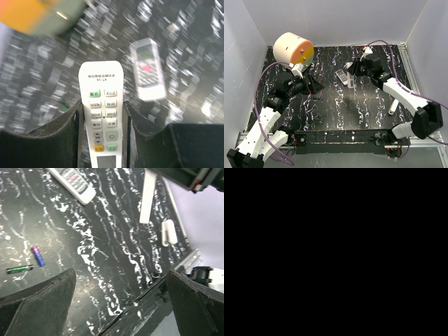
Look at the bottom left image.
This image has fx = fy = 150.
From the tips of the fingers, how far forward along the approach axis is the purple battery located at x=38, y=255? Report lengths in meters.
0.112m
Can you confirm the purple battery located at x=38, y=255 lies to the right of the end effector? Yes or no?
no
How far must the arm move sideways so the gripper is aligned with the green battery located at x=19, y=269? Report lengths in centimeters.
left 19.5cm
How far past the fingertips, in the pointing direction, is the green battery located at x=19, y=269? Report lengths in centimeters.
7.7cm
